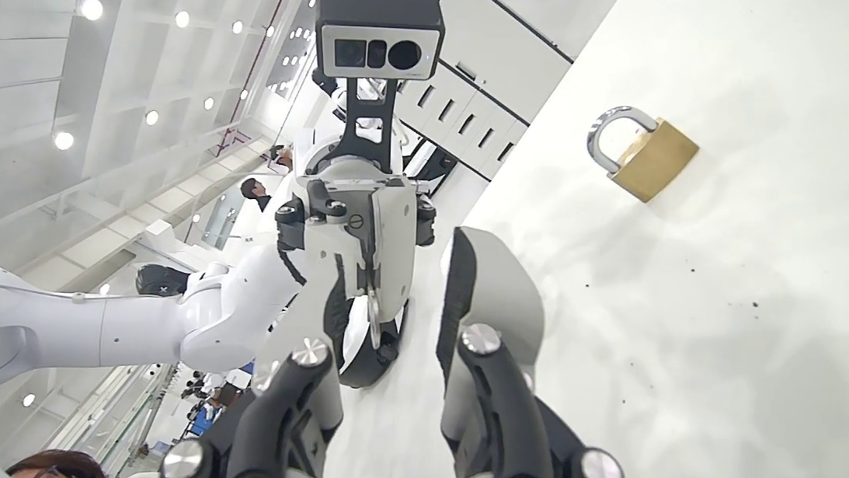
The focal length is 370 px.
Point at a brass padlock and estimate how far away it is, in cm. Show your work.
Location: (653, 160)
Edge pixels: (599, 118), (674, 177)
Size in pixels = √((674 − 599)² + (177 − 118)²) = 95 px
True size ≈ 6.1 cm
Distance from the camera = focal length × true size / size in pixels = 370 × 6.1 / 95 = 23.8 cm
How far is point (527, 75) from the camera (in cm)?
191.9
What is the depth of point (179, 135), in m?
5.301
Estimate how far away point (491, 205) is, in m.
0.475
